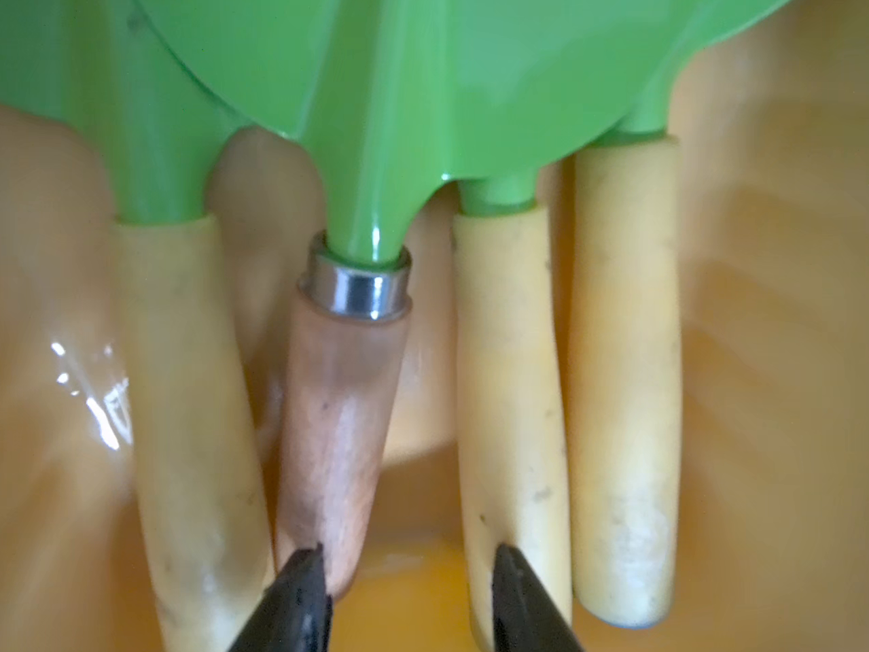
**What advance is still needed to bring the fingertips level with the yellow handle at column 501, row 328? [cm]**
0.6 centimetres

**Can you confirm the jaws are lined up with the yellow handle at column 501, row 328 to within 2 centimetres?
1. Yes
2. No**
2

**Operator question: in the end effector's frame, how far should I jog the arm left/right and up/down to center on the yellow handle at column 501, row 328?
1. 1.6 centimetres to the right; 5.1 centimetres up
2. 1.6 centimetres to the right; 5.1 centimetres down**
1

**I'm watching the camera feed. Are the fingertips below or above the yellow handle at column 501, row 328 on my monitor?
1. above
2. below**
2

